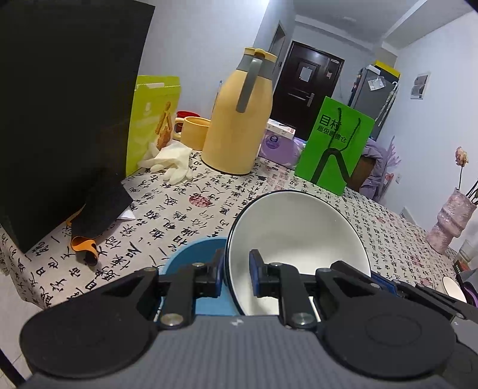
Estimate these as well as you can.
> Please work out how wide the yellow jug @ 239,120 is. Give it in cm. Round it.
14cm
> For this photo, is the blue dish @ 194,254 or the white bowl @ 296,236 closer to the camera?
The white bowl
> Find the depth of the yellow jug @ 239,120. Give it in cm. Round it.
50cm
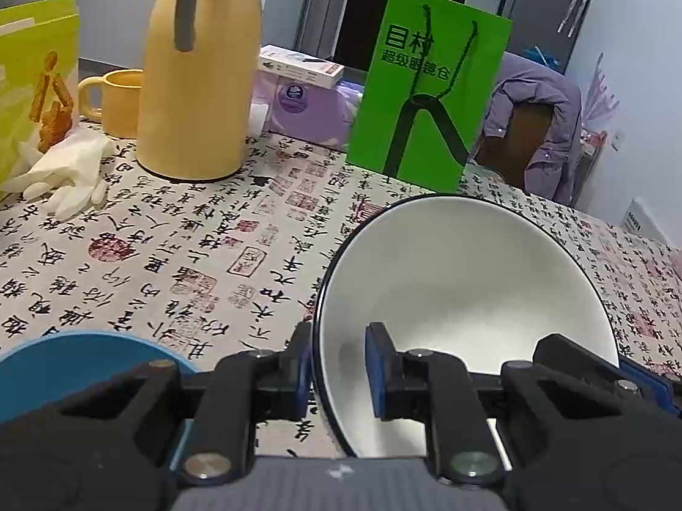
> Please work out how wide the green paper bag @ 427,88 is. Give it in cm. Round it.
18cm
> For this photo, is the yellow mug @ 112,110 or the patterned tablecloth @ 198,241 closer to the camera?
The patterned tablecloth
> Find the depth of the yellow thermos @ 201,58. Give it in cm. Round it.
46cm
